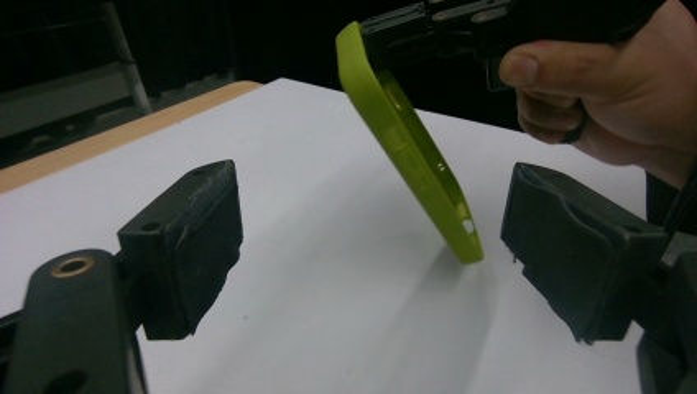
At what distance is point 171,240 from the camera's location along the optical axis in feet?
0.231

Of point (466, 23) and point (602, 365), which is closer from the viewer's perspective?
point (466, 23)

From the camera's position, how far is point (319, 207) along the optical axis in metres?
0.317

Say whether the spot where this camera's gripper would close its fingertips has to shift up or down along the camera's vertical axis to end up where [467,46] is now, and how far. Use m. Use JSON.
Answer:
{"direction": "up", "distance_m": 0.077}

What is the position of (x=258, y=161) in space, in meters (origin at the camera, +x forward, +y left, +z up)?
(0.380, 0.095, 0.038)

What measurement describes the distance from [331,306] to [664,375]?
0.619 ft

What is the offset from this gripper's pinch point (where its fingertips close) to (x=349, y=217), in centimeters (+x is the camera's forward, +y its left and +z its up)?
(19.5, 0.9, -1.5)

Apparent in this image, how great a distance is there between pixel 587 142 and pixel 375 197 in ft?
0.557

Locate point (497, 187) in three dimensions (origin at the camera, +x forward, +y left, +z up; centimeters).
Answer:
(34.0, -14.2, 0.9)

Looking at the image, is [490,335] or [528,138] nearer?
[490,335]

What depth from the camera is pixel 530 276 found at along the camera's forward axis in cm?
9.3

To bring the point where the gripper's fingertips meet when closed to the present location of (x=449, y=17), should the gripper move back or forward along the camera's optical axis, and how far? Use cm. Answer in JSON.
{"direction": "forward", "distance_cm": 6.8}

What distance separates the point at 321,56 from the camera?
1322 mm

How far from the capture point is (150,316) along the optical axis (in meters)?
0.074

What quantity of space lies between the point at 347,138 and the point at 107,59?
1953 millimetres

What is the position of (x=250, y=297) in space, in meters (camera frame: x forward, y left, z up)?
(0.239, 0.066, -0.068)

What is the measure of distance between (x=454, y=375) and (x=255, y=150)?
300 mm

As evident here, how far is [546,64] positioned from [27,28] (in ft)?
6.755

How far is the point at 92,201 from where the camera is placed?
0.324 m

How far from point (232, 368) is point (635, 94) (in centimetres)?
25.1

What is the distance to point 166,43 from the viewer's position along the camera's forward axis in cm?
206.1

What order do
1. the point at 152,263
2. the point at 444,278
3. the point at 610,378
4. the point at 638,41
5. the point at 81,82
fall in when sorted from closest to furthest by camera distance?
the point at 152,263 < the point at 638,41 < the point at 610,378 < the point at 444,278 < the point at 81,82

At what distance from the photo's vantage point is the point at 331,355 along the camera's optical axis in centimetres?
20.7

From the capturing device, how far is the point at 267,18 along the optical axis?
131.8 centimetres

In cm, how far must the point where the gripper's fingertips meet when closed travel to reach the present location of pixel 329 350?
13.4

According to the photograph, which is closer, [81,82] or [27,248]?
[27,248]

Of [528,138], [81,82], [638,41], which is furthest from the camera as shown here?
[81,82]
